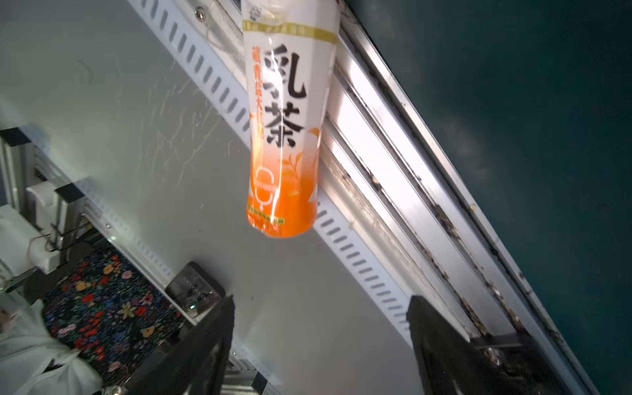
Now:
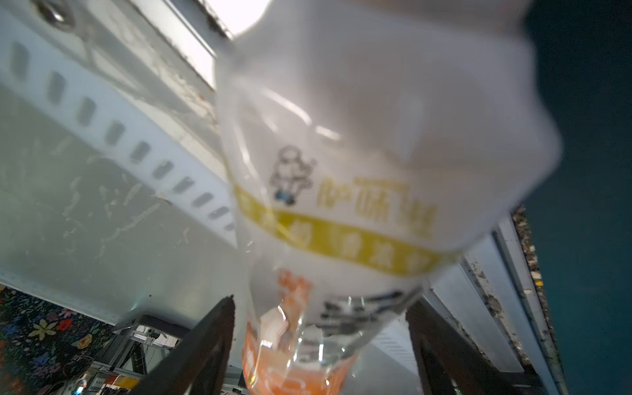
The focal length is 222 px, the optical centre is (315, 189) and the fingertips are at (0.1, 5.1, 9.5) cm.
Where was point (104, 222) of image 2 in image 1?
[189, 143]
